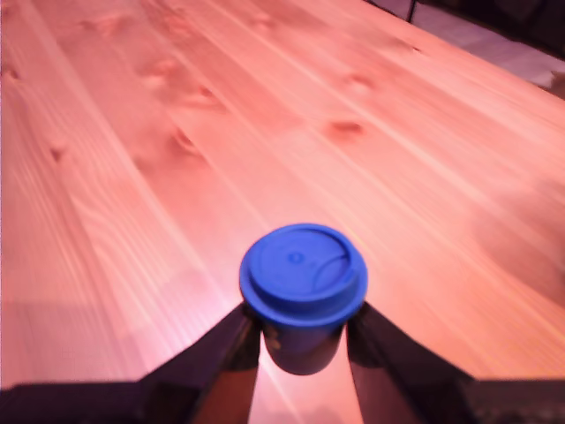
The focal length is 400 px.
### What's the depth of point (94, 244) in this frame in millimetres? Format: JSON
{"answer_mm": 242}

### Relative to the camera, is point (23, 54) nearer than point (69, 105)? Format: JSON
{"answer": false}

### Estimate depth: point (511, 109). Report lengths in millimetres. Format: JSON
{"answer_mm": 356}

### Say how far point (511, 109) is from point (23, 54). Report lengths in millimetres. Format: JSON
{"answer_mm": 471}

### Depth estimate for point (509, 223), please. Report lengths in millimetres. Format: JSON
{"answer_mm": 264}

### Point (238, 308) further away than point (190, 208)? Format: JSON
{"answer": false}

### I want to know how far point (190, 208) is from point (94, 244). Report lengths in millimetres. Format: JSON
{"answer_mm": 61}

